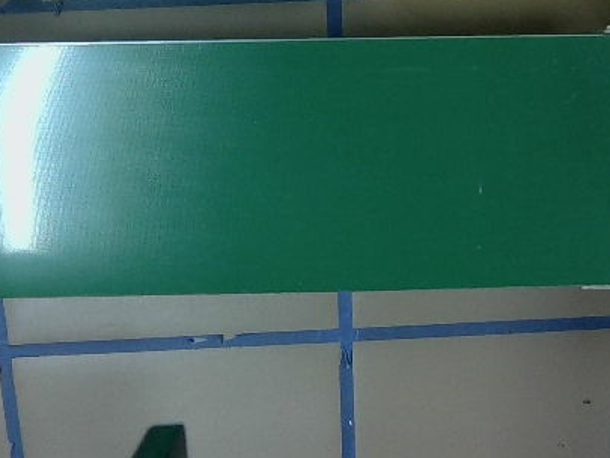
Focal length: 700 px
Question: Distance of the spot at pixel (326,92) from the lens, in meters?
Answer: 0.395 m

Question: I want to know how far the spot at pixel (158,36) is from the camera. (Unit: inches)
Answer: 18.1 in

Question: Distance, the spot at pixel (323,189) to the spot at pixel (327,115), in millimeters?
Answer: 43 mm

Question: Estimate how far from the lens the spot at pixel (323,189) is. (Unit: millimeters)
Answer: 409 mm

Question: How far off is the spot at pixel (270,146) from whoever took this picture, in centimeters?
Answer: 40.4 cm

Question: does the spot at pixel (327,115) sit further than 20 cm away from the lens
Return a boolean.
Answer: True

